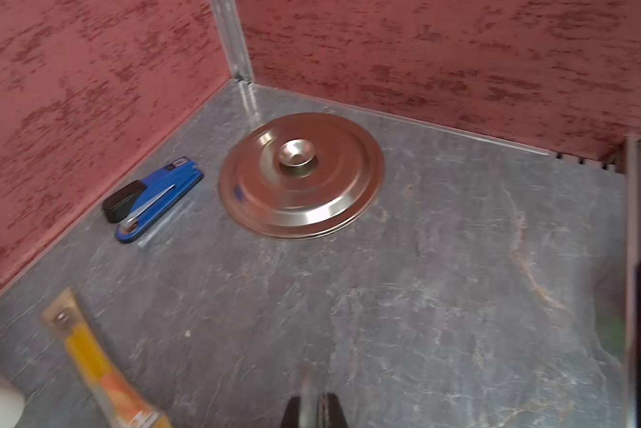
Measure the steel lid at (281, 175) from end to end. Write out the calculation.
Physical span ≈ 26.1 cm
Opposite edges: (220, 175), (383, 175)
Span in the image = 383 - 220 = 163 px
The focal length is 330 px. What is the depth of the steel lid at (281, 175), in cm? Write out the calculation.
Depth = focal length × physical span / span in the image = 330 × 26.1 / 163 = 52.8 cm
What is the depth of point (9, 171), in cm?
44.8
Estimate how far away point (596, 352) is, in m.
0.331
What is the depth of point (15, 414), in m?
0.350
